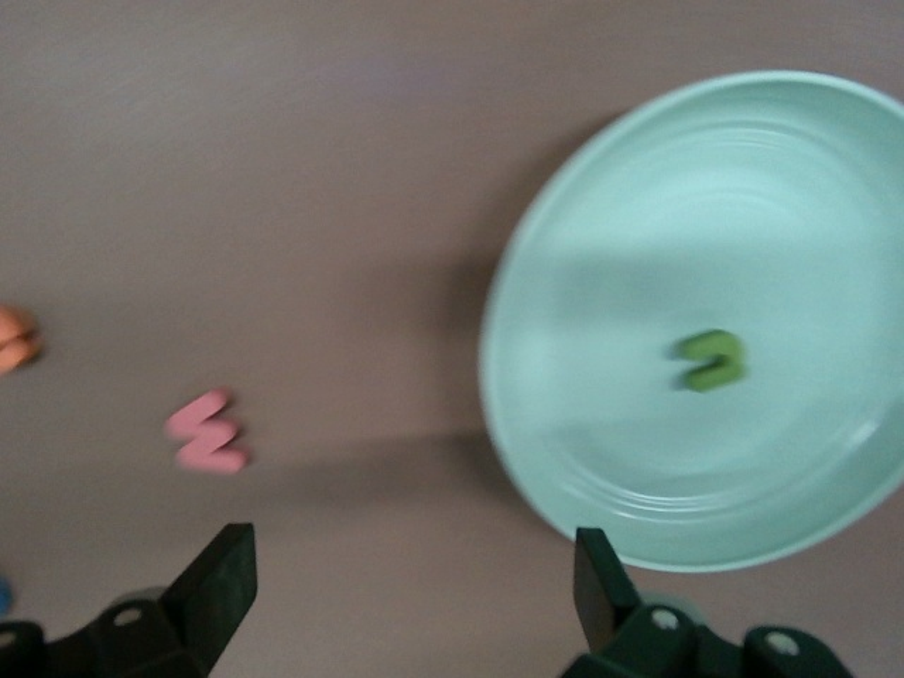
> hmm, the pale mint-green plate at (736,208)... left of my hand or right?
right
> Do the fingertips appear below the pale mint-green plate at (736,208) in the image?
yes
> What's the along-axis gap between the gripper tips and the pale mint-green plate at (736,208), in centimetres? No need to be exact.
~6 centimetres
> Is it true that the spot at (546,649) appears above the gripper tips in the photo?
no
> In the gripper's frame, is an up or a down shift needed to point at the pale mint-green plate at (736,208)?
up
